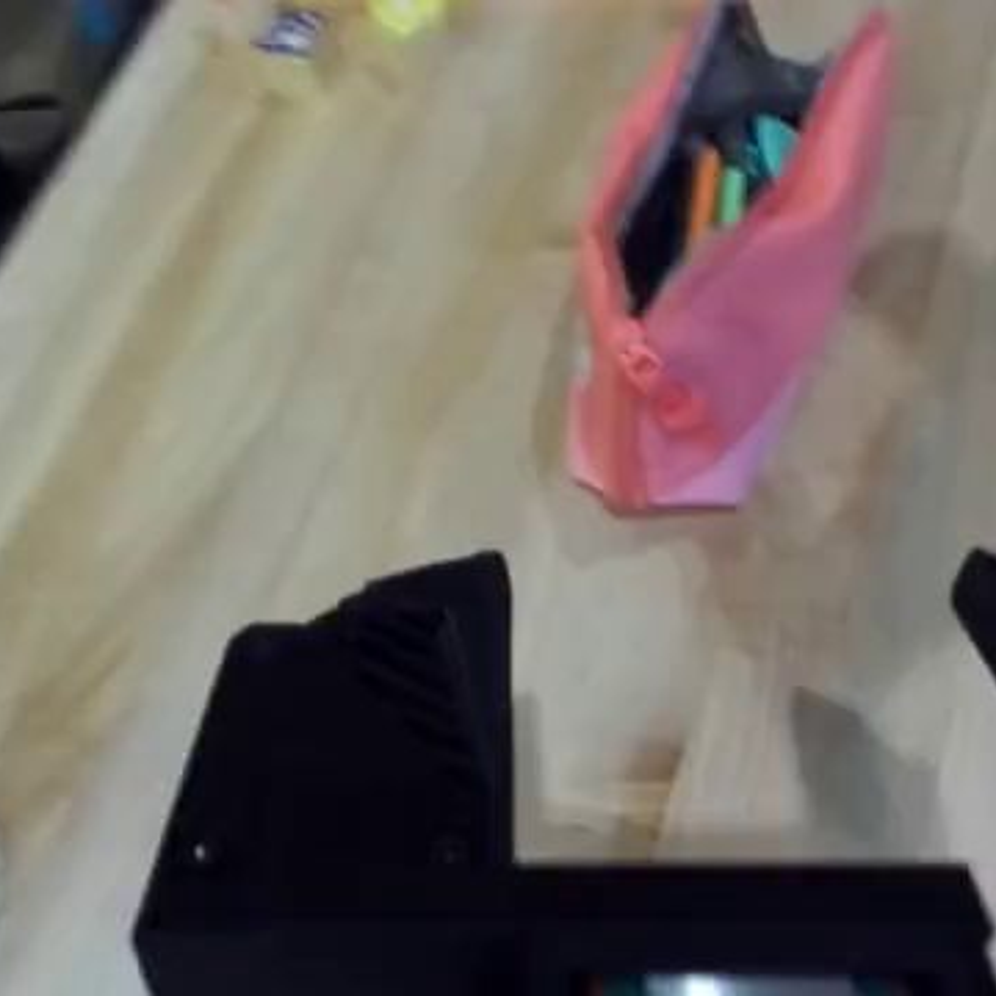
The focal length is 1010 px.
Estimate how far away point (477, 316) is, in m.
0.479
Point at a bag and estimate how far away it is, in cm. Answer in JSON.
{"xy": [709, 330], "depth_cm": 37.1}
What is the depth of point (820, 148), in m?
0.393
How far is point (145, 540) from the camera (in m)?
0.454
